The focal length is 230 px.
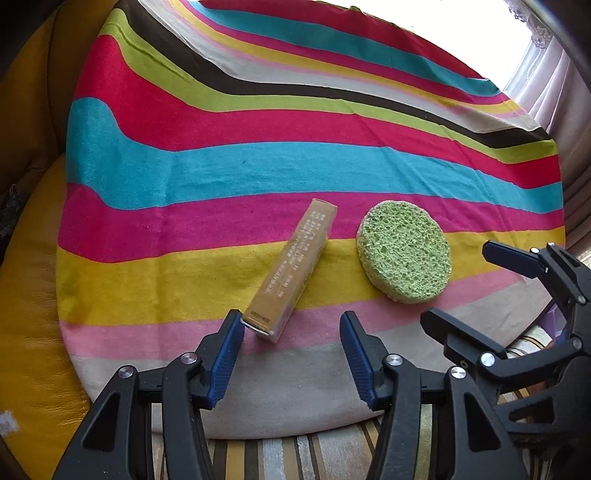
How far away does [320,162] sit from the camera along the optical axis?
0.19m

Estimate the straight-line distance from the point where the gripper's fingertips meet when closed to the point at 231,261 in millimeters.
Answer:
49

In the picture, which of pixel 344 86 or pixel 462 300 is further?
pixel 344 86

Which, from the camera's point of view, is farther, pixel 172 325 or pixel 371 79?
pixel 371 79

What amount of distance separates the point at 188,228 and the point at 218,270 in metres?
0.04

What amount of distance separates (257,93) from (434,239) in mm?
260

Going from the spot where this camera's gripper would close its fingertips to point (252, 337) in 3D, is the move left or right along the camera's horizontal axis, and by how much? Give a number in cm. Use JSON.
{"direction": "left", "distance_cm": 2.2}

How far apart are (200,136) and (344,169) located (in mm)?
139

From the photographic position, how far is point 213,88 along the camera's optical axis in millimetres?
210

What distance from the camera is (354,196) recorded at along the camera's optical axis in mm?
174

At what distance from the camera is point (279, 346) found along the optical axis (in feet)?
0.40

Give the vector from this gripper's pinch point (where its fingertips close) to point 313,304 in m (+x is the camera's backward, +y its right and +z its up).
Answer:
(-0.004, 0.014, 0.005)

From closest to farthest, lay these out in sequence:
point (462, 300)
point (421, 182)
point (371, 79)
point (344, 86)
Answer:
point (462, 300)
point (421, 182)
point (344, 86)
point (371, 79)

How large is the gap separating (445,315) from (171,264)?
0.16 m

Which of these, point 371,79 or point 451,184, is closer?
point 451,184

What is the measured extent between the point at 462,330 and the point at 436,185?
0.18 metres

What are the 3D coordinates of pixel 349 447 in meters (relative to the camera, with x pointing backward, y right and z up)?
(-0.096, 0.034, -0.113)

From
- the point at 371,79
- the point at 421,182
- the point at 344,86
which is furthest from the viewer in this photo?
the point at 371,79

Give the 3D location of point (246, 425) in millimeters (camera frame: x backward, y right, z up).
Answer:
(-100, -25, -95)

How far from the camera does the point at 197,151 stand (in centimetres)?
17.6

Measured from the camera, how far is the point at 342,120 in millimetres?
226

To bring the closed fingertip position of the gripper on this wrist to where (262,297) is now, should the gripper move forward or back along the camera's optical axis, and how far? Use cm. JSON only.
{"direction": "back", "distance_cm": 2.9}

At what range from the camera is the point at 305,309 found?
133mm

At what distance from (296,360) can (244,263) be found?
0.07 m

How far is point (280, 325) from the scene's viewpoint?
10.6 centimetres

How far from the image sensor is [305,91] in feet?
0.82

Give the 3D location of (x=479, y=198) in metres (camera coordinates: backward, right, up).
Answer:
(-0.212, 0.243, 0.074)
